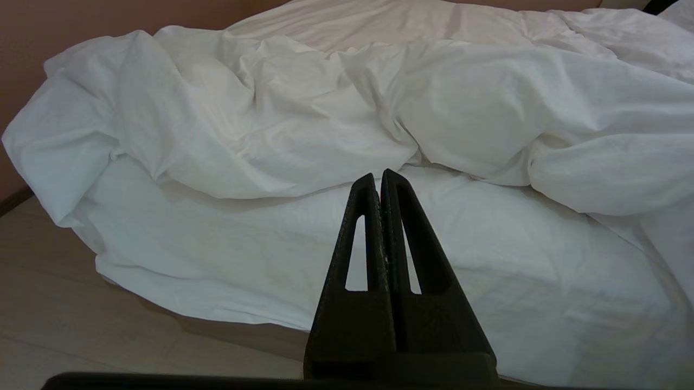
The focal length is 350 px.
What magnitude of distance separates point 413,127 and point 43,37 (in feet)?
4.839

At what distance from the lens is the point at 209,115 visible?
47.3 cm

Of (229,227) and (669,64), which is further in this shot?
(669,64)

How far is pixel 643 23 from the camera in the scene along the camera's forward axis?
51.55 inches

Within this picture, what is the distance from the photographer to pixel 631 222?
489 millimetres

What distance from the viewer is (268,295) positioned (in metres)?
0.641

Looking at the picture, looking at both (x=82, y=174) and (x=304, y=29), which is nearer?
(x=82, y=174)

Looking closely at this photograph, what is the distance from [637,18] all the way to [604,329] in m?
1.469

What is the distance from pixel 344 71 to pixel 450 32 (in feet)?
2.825

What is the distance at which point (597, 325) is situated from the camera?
48.9 centimetres

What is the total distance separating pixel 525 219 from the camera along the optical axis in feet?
1.701

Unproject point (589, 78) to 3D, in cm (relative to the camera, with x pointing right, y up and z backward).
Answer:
(33.7, 17.0, -49.3)

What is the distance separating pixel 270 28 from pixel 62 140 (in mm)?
659

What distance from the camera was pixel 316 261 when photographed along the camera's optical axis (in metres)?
0.559

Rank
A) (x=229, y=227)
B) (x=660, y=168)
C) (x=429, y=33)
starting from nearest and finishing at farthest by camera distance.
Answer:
(x=660, y=168)
(x=229, y=227)
(x=429, y=33)

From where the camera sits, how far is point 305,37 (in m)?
0.988

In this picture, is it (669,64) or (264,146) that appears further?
(669,64)

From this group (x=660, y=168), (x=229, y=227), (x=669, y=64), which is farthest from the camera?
(x=669, y=64)

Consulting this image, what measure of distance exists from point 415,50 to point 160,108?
393 mm

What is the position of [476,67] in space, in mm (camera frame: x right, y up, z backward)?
(186, 192, -512)

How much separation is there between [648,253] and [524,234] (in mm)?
158

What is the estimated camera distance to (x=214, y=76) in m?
0.539

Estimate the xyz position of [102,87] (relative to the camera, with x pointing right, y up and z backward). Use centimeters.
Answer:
(-40.6, 18.5, -57.9)
